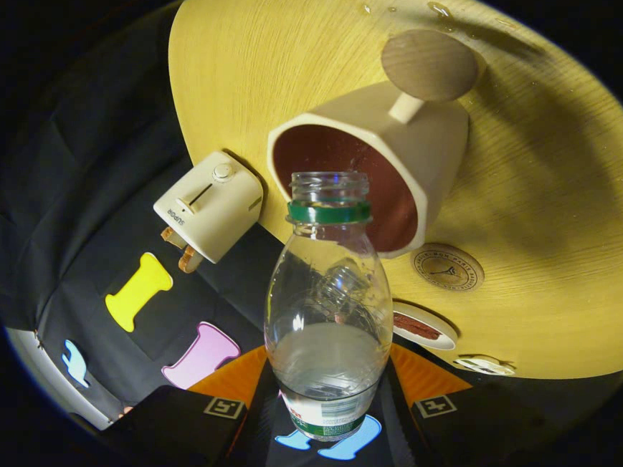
Query: In this picture, how far from the camera is the surface at (260, 310) in mm? Return JSON.
Result: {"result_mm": 607}
Query: How far away from the viewer does the surface at (331, 283) sit in mm? Return JSON.
Result: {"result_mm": 83}
Query: The surface at (242, 104) from the surface at (197, 137), distance in mm? Return JSON.
Result: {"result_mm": 247}
Query: What is the distance between the camera and the surface at (197, 137) in mm? Return JSON.
Result: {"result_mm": 425}
Query: what is distance between the surface at (474, 275) and the surface at (331, 283)
Measure in mm. Return JSON.
Result: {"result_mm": 228}
Query: distance camera the surface at (242, 104)
Measure in mm. Return JSON.
Result: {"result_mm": 244}
Query: how far the surface at (175, 191) from the surface at (260, 310)
Measure in mm. Return JSON.
Result: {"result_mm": 427}
Query: Where along the depth axis is the surface at (175, 191), counting from the camera in mm? Return JSON.
Result: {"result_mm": 344}
